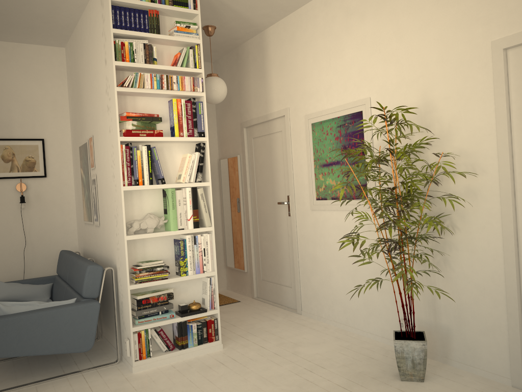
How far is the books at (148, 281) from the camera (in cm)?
341.3
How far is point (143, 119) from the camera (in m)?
3.419
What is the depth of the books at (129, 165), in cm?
336.0
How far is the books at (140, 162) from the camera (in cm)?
342.0
